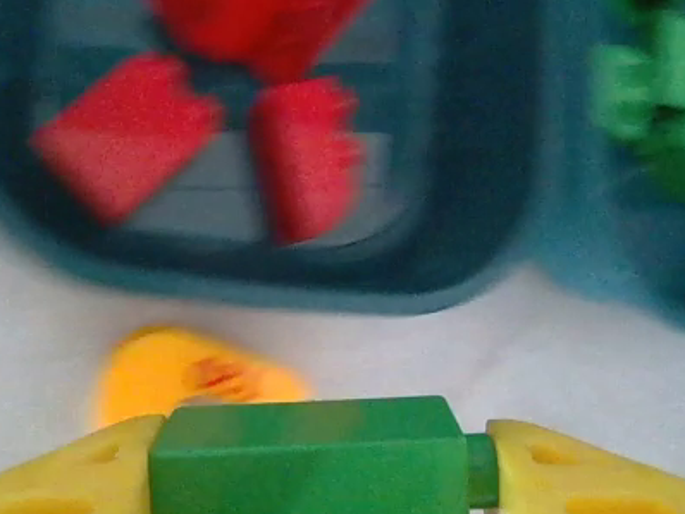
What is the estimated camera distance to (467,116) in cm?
23.3

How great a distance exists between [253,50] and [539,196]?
3.93 inches

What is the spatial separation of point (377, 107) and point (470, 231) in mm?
61

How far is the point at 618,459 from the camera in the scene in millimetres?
80

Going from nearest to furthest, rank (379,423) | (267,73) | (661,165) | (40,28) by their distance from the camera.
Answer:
(379,423), (40,28), (267,73), (661,165)

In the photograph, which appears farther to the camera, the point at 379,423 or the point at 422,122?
the point at 422,122

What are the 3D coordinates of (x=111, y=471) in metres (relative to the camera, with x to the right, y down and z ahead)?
(-0.026, 0.024, 0.076)

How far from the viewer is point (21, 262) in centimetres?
20.6

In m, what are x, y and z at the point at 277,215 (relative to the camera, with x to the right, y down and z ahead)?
(-0.021, -0.014, 0.219)

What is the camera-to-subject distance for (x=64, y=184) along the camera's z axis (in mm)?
185

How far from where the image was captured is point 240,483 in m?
0.078

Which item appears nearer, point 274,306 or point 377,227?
point 274,306

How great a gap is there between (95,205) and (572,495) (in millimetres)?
150

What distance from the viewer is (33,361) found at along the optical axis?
0.677 feet

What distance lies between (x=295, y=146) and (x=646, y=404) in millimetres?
182

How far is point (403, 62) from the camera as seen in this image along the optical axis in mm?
246

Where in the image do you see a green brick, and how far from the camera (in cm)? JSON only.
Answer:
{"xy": [298, 495], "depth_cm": 7.9}

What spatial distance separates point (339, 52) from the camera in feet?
0.784
